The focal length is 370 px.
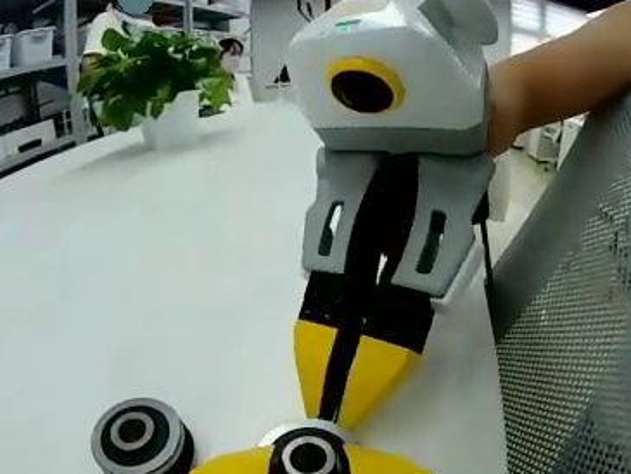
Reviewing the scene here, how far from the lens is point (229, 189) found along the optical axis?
45.8cm

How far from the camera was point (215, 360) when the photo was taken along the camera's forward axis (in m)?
0.185

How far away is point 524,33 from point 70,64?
5560 mm

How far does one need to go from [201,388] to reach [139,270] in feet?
0.485

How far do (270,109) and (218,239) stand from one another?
48.15 inches

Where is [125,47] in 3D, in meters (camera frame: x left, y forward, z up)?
(0.430, 0.677, 0.446)

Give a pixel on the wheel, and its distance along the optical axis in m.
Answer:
(310, 459), 0.109 m

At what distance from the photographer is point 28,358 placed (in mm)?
175

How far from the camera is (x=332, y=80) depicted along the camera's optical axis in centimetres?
12.2

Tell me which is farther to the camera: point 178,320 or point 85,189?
point 85,189

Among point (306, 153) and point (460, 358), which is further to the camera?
point (306, 153)

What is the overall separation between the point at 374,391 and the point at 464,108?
0.110 m

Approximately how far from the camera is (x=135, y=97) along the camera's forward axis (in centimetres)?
68.4

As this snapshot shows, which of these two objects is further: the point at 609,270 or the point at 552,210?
the point at 552,210

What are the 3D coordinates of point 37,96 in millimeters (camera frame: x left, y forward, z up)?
(2033, 1980, 1116)

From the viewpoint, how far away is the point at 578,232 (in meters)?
0.190

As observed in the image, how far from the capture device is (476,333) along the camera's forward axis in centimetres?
20.3

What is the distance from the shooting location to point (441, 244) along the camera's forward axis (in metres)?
0.136
